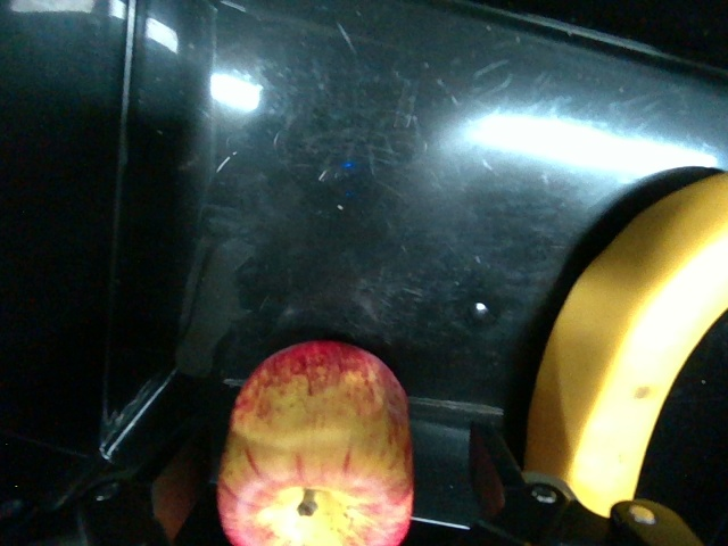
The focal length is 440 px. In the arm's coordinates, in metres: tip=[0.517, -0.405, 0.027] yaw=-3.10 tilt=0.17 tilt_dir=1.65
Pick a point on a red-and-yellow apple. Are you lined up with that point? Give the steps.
Red-and-yellow apple: pixel (315, 445)
Going straight down, the gripper lands at: (339, 444)
Offset right in the image ≈ -0.004 m
Offset up in the image ≈ 0.024 m
Image right, in the arm's axes = (cos(yaw), sin(yaw)) = (cos(-3.10), sin(-3.10)) = (-0.999, -0.042)
Image up, in the arm's axes = (-sin(yaw), cos(yaw)) = (0.042, -0.999)
Move = offset right × image right + offset up × image up = -0.004 × (-0.999, -0.042) + 0.024 × (0.042, -0.999) = (0.005, -0.024) m
New position = tip + move = (0.517, -0.405) + (0.005, -0.024) = (0.522, -0.429) m
Length of the move = √(0.005² + (-0.024)²) = 0.025 m
Lined up (within 0.02 m)? 0.025 ≥ 0.02, so no
